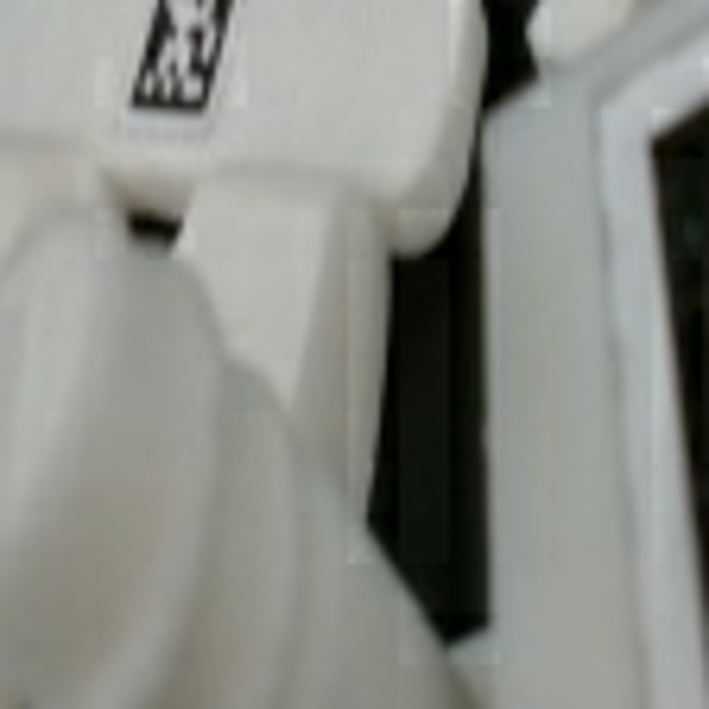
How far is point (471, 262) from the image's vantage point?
0.630ft

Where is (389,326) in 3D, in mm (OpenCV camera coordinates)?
(7, -3, 196)

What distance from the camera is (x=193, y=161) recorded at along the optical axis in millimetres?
203

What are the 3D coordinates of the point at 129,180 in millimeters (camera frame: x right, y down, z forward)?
(-46, -20, 212)

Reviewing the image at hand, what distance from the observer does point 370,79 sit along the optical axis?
18.7 centimetres

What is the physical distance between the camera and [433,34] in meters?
0.18

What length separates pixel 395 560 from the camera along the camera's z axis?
0.602ft

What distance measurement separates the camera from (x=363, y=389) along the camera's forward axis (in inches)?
7.18

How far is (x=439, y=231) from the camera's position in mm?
185

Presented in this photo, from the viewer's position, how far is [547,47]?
0.16m

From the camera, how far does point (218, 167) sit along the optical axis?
18.8 centimetres

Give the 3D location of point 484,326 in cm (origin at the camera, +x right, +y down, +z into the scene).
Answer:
(2.4, -0.3, 18.7)

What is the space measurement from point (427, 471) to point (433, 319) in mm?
18
